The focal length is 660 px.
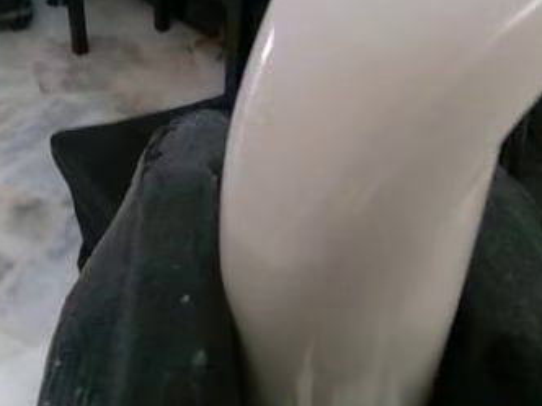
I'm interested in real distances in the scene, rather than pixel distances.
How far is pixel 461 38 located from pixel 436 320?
0.025 metres

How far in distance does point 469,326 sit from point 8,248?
1.099 m

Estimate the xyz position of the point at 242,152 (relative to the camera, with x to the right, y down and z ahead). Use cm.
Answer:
(-0.3, -0.5, 5.8)

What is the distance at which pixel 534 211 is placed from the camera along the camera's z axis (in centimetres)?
7.0

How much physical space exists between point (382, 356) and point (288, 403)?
0.034 feet

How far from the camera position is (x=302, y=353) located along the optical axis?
0.060 metres

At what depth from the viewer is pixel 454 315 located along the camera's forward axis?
0.063m

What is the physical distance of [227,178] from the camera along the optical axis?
0.060 metres

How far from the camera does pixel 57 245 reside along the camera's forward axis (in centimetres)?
108.0

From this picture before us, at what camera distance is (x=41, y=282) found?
101.7 cm

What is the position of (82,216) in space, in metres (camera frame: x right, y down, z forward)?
(-0.262, 0.017, 0.904)

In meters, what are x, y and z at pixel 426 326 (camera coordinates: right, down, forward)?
(0.014, 0.011, 0.061)

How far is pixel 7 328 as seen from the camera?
0.948m

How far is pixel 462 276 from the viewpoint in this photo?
0.061 metres

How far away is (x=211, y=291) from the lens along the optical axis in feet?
0.189

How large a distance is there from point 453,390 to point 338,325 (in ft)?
0.044

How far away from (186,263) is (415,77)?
0.027 meters
